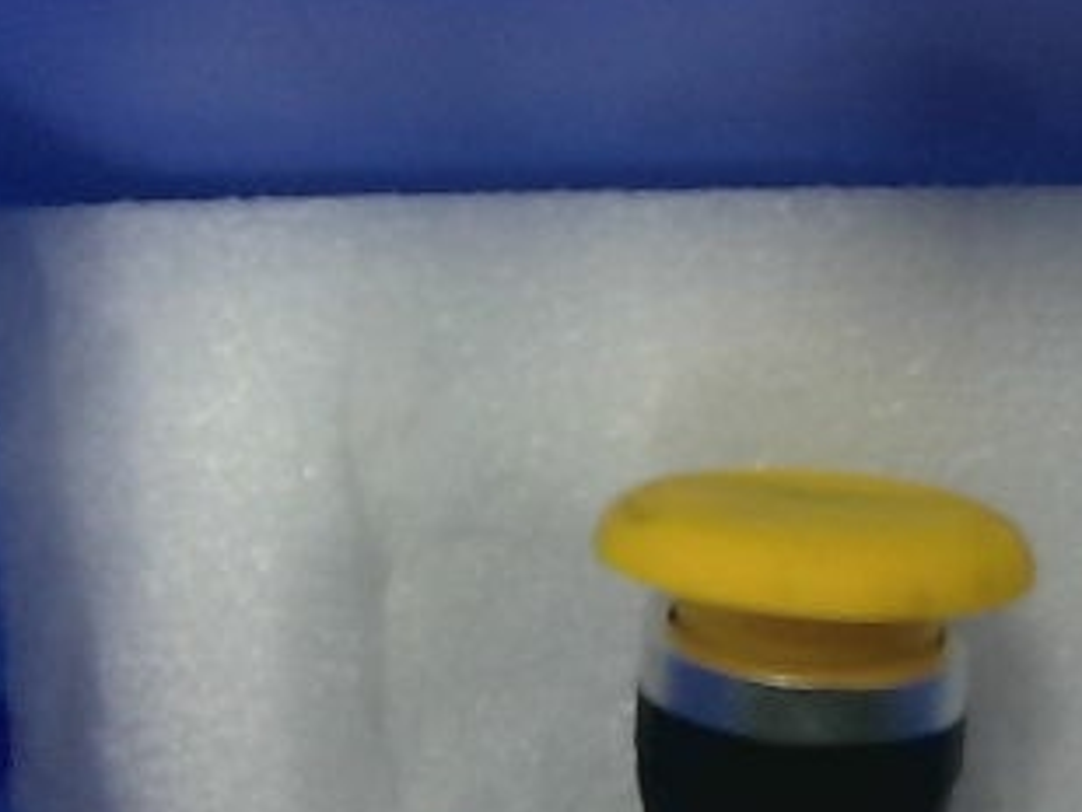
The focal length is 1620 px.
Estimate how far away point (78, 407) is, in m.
0.164
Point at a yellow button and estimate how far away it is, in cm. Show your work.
Location: (758, 540)
Opposite edges: (597, 546), (1024, 546)
Apparent size = 1024 - 597 = 427 px
Physical size ≈ 3.7 cm
Depth = focal length * physical size / apparent size = 1620 * 3.7 / 427 = 14.0 cm
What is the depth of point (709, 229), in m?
0.161
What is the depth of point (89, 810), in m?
0.168
